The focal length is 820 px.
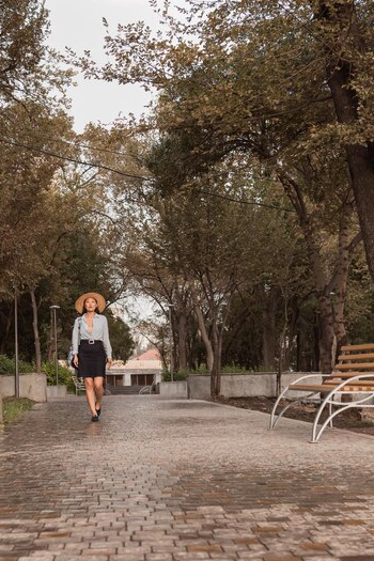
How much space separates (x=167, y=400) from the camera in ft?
86.6

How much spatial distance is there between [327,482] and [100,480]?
1753 millimetres

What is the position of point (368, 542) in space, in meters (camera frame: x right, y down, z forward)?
(0.91, 1.32, 4.13)

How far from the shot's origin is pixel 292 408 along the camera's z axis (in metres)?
19.8

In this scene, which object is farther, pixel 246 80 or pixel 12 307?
pixel 12 307

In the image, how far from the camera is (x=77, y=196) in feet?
121

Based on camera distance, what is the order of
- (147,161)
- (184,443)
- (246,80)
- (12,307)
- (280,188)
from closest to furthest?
(184,443) → (246,80) → (147,161) → (280,188) → (12,307)

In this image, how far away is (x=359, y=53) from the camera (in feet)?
36.3

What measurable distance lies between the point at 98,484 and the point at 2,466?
1.54 meters

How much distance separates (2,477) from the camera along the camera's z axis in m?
6.65

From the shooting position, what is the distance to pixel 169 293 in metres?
40.5

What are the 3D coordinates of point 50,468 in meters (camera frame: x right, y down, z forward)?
(-1.20, 1.65, 7.16)

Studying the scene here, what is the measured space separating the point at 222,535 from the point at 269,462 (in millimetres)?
2994

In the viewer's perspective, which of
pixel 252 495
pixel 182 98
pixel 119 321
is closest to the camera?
pixel 252 495

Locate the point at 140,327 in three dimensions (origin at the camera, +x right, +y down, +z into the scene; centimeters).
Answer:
(-298, 301, 5237)

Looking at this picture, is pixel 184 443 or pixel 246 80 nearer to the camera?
pixel 184 443

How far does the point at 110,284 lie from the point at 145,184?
1176 cm

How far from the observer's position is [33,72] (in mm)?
20861

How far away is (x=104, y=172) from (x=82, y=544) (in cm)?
3248

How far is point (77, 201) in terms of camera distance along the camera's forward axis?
36.4m

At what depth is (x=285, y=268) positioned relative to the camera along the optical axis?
3121cm

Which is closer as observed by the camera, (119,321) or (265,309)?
(265,309)

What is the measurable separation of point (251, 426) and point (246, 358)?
129 feet
